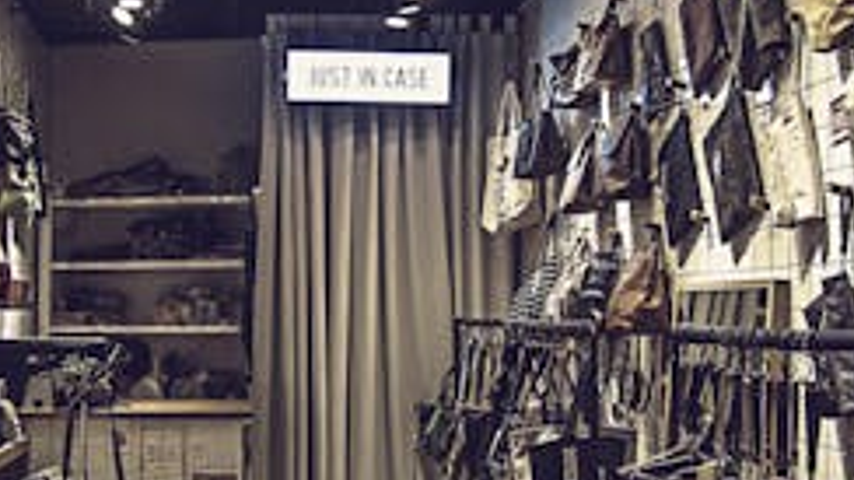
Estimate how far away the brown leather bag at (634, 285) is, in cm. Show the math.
Opposite edges: (652, 228), (652, 329)
True size ≈ 28.6 cm
Size in pixels = 329 − 228 = 101 px
Focal length ≈ 1350 px
Distance = focal length × true size / size in pixels = 1350 × 28.6 / 101 = 382.3 cm
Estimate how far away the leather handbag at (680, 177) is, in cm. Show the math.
Opposite edges: (670, 124), (688, 244)
True size ≈ 35.7 cm
Size in pixels = √((688 − 670)² + (244 − 124)²) = 121 px
Distance = focal length × true size / size in pixels = 1350 × 35.7 / 121 = 398.3 cm
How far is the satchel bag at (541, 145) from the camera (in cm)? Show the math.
Opposite edges: (542, 109), (542, 180)
True size ≈ 26.9 cm
Size in pixels = 180 − 109 = 71 px
Distance = focal length × true size / size in pixels = 1350 × 26.9 / 71 = 511.5 cm
